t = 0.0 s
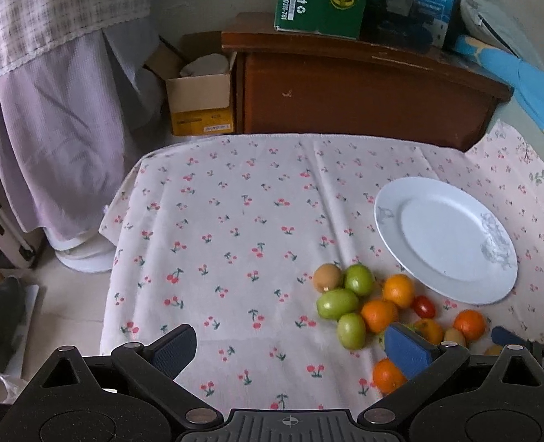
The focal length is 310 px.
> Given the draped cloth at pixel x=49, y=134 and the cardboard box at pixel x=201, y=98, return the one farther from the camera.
the cardboard box
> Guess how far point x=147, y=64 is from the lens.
50.1 cm
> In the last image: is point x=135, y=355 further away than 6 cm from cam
yep
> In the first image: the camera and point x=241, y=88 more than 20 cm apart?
yep
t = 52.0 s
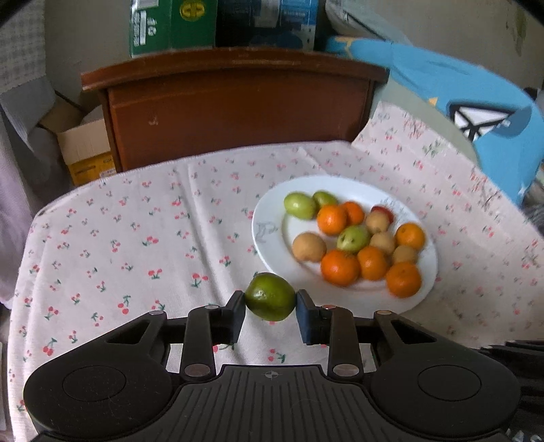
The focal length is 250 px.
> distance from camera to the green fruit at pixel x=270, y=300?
13.7 cm
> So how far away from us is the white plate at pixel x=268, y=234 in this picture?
24.1 cm
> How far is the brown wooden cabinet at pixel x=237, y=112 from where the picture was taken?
34.3 cm
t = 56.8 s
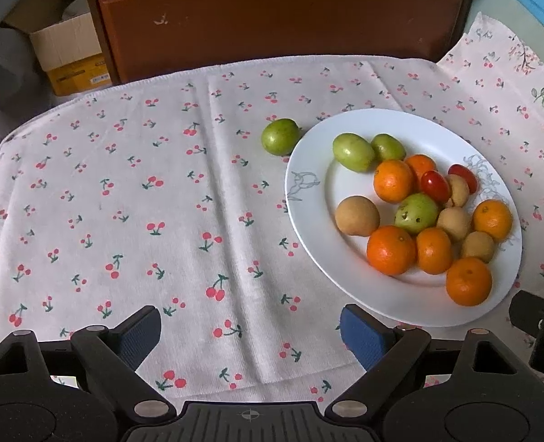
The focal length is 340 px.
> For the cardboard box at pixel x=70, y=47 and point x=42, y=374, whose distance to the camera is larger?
the cardboard box at pixel x=70, y=47
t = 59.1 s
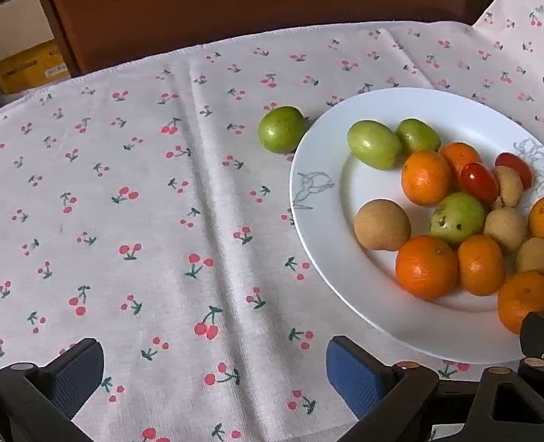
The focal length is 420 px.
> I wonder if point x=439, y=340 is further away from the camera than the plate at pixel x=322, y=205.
nope
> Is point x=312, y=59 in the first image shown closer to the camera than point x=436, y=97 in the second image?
nope
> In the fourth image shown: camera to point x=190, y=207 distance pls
25.2 cm
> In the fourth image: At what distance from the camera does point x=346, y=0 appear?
35.3 cm
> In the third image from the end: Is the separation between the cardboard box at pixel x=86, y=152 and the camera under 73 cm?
yep
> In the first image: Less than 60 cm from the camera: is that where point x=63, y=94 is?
yep
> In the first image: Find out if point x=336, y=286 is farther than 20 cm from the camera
yep
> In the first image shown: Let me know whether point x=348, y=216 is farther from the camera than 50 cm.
nope
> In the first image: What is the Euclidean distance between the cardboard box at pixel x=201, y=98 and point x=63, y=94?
26.4 cm
